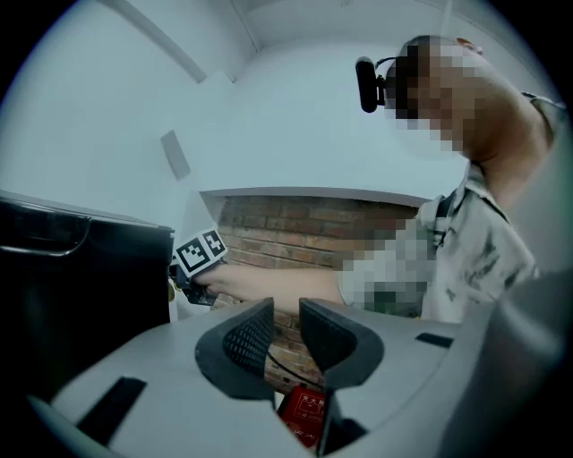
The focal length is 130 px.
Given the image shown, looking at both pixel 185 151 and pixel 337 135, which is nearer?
pixel 337 135

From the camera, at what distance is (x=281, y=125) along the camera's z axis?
17.97 inches

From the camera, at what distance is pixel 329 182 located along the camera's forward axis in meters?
0.384

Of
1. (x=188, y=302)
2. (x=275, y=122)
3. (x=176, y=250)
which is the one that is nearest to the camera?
(x=176, y=250)

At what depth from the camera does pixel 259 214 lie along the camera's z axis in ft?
2.070

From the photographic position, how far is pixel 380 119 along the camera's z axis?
340 mm

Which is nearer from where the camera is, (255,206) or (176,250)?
(176,250)

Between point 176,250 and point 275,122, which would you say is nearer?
point 176,250

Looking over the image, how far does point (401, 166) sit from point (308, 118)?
37.1cm

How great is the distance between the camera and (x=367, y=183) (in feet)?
1.147

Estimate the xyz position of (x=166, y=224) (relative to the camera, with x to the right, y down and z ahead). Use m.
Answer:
(-0.608, -0.024, 0.558)

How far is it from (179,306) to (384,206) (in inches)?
40.89

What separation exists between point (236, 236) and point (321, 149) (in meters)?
0.540

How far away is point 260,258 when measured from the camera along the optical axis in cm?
60.1

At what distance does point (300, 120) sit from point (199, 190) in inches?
21.74

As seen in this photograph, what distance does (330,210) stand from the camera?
0.523m

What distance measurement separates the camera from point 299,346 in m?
0.487

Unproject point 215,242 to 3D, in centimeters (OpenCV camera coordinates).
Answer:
(-14.7, 2.7, 26.1)

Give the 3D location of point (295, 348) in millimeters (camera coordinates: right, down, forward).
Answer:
(43, 534, 491)

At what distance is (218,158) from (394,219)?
2.496 ft

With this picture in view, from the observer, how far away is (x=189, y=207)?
0.564m

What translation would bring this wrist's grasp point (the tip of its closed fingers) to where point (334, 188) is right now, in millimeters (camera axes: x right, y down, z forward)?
(137, -178, 275)

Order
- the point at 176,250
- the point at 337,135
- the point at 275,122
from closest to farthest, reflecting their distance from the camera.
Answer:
the point at 176,250 → the point at 337,135 → the point at 275,122

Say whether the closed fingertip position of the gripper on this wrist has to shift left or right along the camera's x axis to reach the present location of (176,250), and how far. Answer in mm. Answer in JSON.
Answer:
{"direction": "left", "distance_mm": 210}

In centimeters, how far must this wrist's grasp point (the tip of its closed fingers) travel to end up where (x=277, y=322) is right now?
56.1

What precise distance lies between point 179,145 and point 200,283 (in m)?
0.610

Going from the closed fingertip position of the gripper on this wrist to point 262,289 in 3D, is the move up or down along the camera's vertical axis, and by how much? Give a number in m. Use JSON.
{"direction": "down", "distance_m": 0.061}
